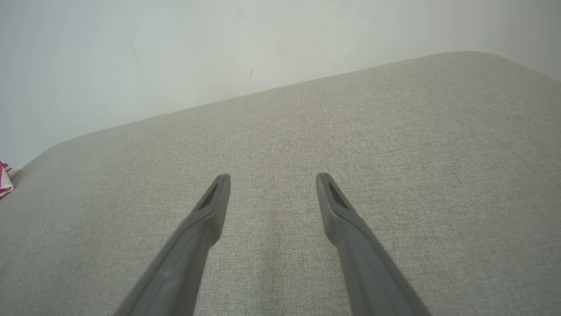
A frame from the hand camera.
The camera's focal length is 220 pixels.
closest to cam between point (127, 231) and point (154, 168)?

Point (127, 231).

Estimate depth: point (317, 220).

About 18.3 centimetres.

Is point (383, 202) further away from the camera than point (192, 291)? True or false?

True.

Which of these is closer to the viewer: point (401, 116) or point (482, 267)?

Point (482, 267).

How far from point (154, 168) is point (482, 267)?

About 34.9 centimetres.

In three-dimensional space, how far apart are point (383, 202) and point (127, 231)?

About 25.6 centimetres.

